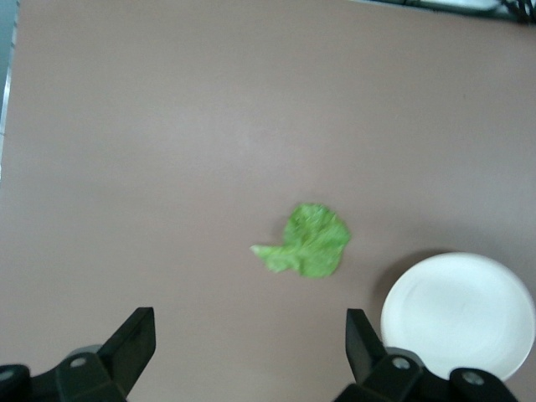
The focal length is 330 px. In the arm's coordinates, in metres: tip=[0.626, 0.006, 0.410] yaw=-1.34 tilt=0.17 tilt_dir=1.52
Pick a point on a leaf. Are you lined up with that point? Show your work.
Leaf: at (315, 234)
Spot straight below the gripper: (304, 230)
Error right in the picture ≈ 0.018 m
Error up in the picture ≈ -0.008 m
Picture right, in the arm's axes = (cos(yaw), sin(yaw)) = (cos(-1.34), sin(-1.34)) = (0.229, -0.973)
Picture up, in the arm's axes = (-sin(yaw), cos(yaw)) = (0.973, 0.229)
Move = error right × picture right + error up × picture up = 0.018 × (0.229, -0.973) + (-0.008) × (0.973, 0.229) = (-0.004, -0.019) m
New position = tip + move = (0.626, 0.006) + (-0.004, -0.019) = (0.622, -0.013) m
Length of the move = √((-0.004)² + (-0.019)²) = 0.019 m
Lined up (within 0.02 m)? 0.019 < 0.02, so yes
